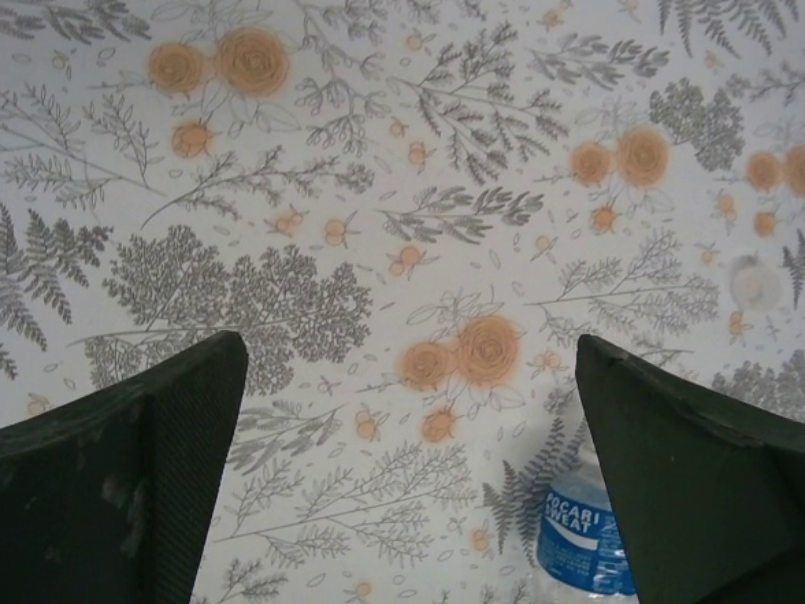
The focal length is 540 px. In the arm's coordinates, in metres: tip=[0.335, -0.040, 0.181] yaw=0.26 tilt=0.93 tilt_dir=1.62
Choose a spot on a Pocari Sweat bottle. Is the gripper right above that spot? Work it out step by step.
Pocari Sweat bottle: pixel (583, 536)
Where the gripper would land: (335, 316)
Error right in the picture ≈ 0.136 m
Error up in the picture ≈ -0.124 m
Picture right, in the arm's axes = (cos(yaw), sin(yaw)) = (cos(0.26), sin(0.26)) = (0.966, 0.257)
Picture up, in the arm's axes = (-sin(yaw), cos(yaw)) = (-0.257, 0.966)
Move = error right * picture right + error up * picture up = 0.136 * (0.966, 0.257) + (-0.124) * (-0.257, 0.966) = (0.163, -0.085) m
Target = tip + move = (0.335, -0.040) + (0.163, -0.085) = (0.498, -0.125) m
Distance to move = sqrt(0.163^2 + (-0.085)^2) = 0.184 m
Lined up (within 0.02 m)? 0.184 >= 0.02, so no
